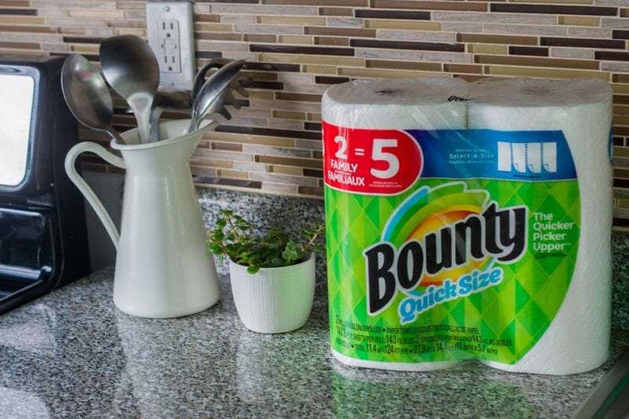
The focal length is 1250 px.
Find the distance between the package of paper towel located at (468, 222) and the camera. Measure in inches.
48.1
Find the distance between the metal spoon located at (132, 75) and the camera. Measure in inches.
55.2
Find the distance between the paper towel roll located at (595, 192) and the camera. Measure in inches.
46.9
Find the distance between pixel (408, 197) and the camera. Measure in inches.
47.8
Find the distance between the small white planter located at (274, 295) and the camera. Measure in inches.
52.4
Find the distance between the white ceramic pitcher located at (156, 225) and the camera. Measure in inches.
54.2
